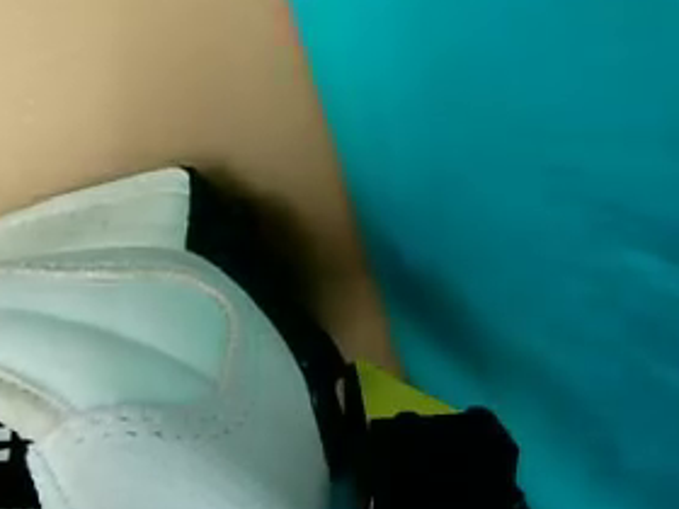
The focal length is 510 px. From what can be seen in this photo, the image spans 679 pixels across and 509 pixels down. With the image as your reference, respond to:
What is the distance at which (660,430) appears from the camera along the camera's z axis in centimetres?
5.5

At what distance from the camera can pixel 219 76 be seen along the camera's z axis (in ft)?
0.48

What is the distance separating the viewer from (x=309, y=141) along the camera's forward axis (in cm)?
15.7

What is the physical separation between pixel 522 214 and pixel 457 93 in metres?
0.02

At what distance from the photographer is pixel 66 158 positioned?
14.0 cm

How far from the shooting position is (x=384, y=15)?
9.1 centimetres

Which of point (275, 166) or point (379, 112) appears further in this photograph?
point (275, 166)

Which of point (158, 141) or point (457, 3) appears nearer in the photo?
point (457, 3)

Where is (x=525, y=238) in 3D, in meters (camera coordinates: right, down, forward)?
(0.028, -0.002, 0.075)

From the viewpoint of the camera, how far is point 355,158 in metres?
0.15

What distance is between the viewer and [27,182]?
138 mm

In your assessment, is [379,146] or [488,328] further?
[379,146]

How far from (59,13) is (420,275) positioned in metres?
0.13

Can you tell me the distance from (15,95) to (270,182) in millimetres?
88

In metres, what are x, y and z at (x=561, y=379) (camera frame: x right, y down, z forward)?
(0.037, 0.022, 0.078)

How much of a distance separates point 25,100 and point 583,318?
0.16m

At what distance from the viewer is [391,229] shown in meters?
0.14
